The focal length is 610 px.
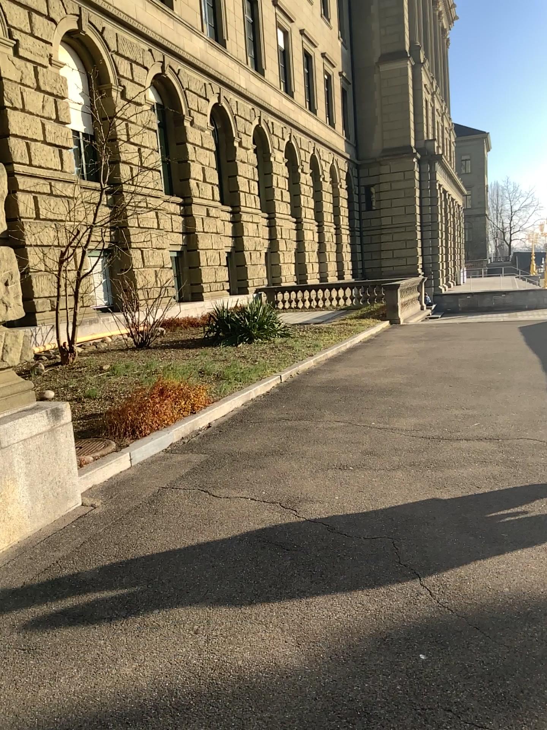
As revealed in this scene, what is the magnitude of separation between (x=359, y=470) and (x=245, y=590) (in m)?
1.75

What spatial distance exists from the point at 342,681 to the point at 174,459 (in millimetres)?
2875

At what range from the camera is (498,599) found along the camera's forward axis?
2.69 meters

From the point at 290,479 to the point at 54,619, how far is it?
1957 millimetres

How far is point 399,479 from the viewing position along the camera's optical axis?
13.7 feet

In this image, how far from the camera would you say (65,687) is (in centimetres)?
224

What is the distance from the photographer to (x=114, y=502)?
397 centimetres

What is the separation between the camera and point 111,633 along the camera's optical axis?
255 centimetres

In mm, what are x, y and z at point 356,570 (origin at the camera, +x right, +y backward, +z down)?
(411, -2967, 1045)

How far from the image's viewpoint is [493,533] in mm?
3303

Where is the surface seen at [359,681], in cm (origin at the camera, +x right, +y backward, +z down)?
(32, -220, 118)

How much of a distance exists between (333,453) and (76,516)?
6.54 feet

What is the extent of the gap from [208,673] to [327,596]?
697 millimetres

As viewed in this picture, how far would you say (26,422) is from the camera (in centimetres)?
356

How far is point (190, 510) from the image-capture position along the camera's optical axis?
149 inches

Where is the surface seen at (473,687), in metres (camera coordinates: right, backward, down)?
(0.72, -2.16, 1.18)

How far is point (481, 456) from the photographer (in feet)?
14.7
